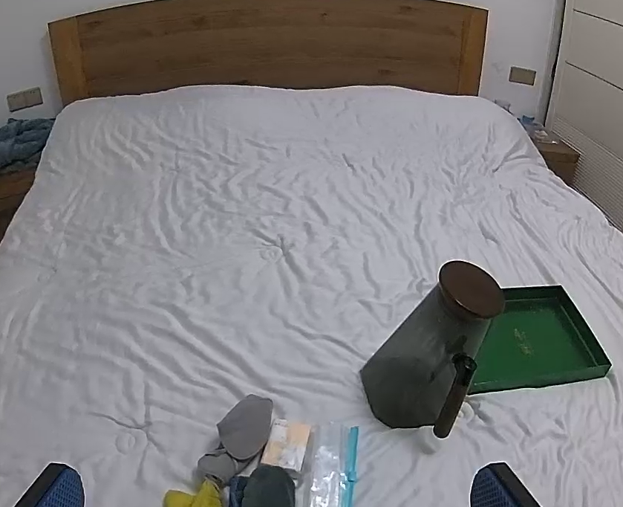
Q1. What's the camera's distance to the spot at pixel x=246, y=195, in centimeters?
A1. 106.8

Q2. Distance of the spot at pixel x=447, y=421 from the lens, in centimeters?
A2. 50.1

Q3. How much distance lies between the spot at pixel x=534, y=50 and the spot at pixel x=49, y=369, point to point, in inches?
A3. 90.8

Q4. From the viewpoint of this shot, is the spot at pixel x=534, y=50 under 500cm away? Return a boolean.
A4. True

